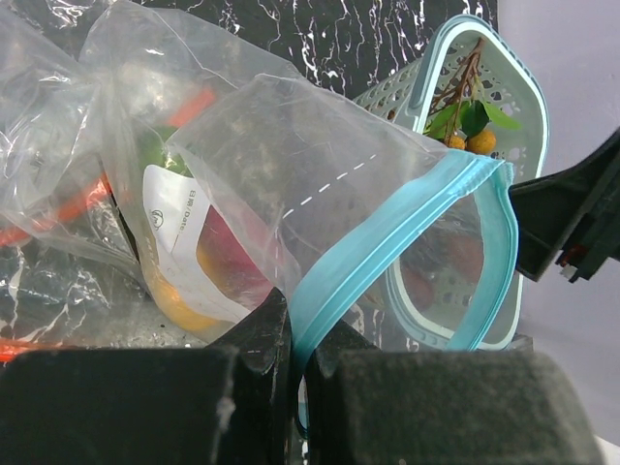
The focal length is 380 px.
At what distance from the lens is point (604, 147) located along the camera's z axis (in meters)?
0.209

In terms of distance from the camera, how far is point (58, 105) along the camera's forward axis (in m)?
0.296

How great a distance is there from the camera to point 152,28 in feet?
1.055

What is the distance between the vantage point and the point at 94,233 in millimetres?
309

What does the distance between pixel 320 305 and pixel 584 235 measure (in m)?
0.219

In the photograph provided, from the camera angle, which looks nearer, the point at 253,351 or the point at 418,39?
the point at 253,351

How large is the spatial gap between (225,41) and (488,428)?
15.95 inches

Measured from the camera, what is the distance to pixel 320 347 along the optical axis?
0.080 m

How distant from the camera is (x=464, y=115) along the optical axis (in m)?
0.367

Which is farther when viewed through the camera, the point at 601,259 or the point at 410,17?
the point at 410,17

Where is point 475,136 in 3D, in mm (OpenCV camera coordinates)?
(173, -100, 379)

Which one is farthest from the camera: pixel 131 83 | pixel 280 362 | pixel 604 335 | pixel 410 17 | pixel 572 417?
pixel 604 335

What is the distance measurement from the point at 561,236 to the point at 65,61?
384 mm

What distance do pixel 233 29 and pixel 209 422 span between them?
433 mm

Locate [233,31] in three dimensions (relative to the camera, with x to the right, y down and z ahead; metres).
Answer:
(-0.072, -0.212, 0.393)

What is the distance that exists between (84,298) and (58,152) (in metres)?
0.119

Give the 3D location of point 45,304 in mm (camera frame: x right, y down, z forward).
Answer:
(-204, 55, 296)

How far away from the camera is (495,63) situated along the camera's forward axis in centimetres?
36.5

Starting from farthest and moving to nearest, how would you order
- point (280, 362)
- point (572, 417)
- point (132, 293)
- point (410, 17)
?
point (410, 17) > point (132, 293) > point (280, 362) > point (572, 417)

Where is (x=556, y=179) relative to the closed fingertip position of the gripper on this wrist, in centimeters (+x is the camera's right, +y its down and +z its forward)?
(15.6, -5.3, 8.0)

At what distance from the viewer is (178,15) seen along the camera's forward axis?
348mm

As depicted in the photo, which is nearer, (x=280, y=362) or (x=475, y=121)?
(x=280, y=362)

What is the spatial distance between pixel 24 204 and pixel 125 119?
0.326 feet

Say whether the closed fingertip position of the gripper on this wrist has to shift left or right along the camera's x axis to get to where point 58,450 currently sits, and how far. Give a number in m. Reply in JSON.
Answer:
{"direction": "left", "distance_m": 0.017}

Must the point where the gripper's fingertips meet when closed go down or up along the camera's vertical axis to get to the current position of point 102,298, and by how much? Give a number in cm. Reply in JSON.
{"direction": "down", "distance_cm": 3.5}

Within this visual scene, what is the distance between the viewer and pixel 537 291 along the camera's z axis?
0.703m

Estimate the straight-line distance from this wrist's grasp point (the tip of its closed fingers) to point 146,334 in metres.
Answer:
0.245
